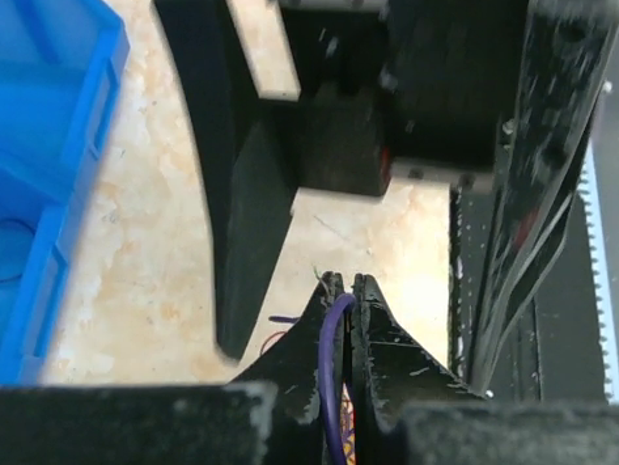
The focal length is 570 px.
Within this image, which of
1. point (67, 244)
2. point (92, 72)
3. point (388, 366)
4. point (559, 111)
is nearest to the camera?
point (388, 366)

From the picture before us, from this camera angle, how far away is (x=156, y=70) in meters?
0.501

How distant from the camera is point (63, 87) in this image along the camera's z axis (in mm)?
484

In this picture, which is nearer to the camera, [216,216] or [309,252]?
[216,216]

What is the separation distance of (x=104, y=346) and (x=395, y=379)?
36.4 cm

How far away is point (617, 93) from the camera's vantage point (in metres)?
0.533

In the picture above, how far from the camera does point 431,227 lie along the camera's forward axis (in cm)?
46.2

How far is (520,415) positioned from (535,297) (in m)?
0.439

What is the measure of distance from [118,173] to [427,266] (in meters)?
0.257

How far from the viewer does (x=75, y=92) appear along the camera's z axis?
48.3cm

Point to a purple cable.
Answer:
(329, 362)

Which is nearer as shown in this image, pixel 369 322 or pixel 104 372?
pixel 369 322

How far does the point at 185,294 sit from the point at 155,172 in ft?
0.347

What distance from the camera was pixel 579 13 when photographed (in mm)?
127

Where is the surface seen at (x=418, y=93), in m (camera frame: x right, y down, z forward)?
(0.035, -0.045, 0.179)

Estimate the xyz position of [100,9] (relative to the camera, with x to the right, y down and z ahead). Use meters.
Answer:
(-0.156, -0.167, 0.429)

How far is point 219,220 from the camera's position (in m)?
0.188

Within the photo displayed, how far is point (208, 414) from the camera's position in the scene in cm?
3.4
